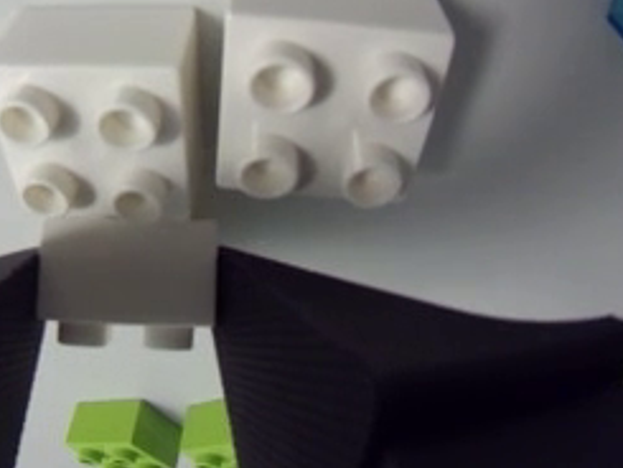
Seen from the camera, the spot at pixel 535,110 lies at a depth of 11 centimetres.
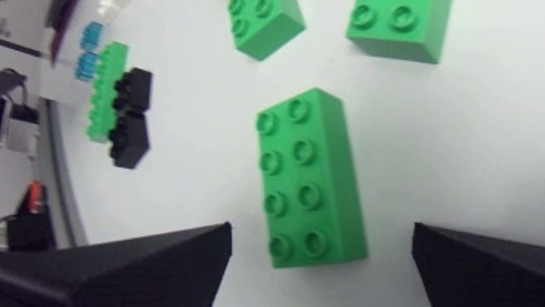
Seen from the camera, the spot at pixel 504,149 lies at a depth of 9 centimetres.
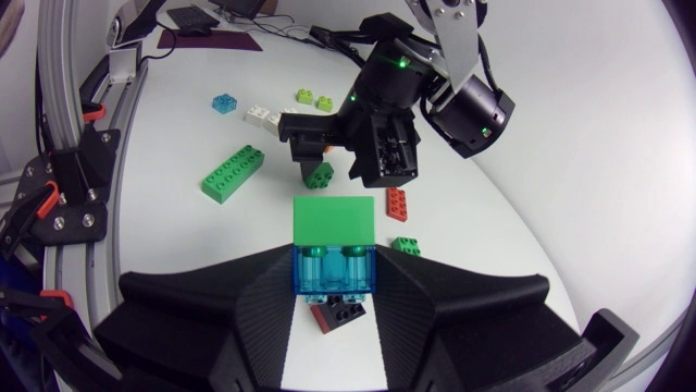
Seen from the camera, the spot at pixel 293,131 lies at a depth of 22 centimetres.
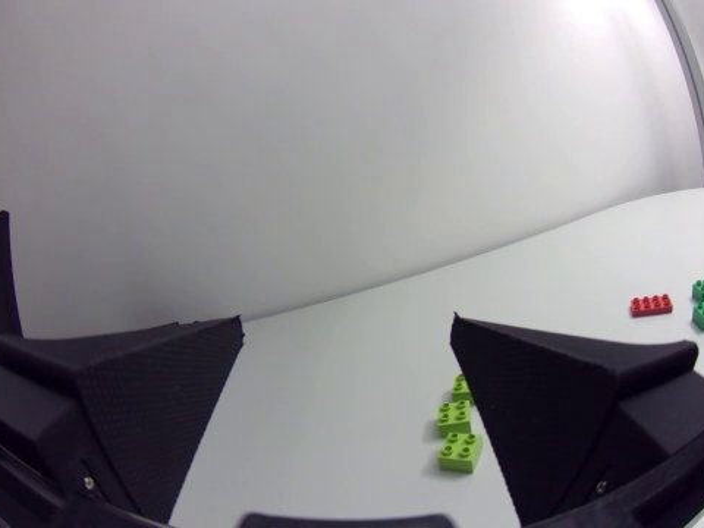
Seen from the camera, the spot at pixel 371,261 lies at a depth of 80 centimetres.
